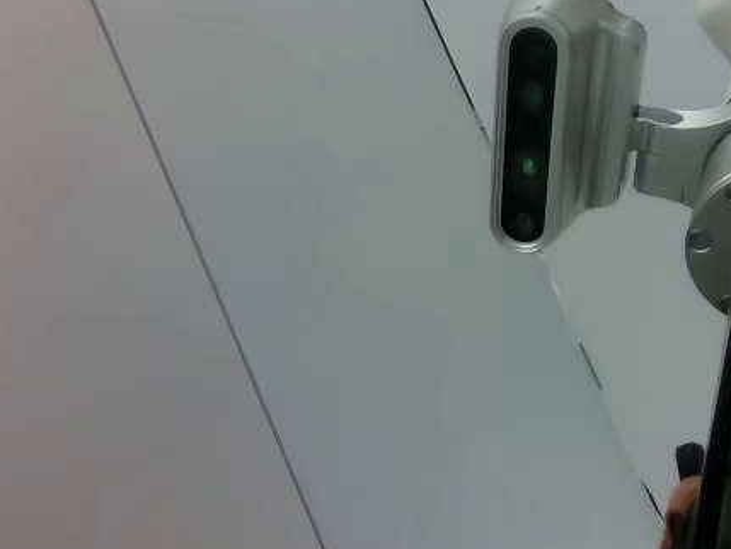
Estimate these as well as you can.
Query: Can you tell how far pixel (x=290, y=16) is from the camera? No need to be exact.
Result: Maybe 83cm.
Query: Pixel (x=377, y=38) further away than pixel (x=372, y=529)?
Result: yes
Query: How do pixel (x=397, y=273) and pixel (x=428, y=87) compare, which is closer to the camera?
Result: Pretty sure it's pixel (x=397, y=273).
Query: I want to know how far pixel (x=377, y=38) is from pixel (x=290, y=16). No need to be exact.
Result: I get 11cm.
Query: Depth to pixel (x=384, y=258), please. No need to be exact.
Result: Looks like 80cm.
Query: Tell me the distance from the viewpoint to pixel (x=275, y=191). No need to be exact.
Result: Depth: 73cm.
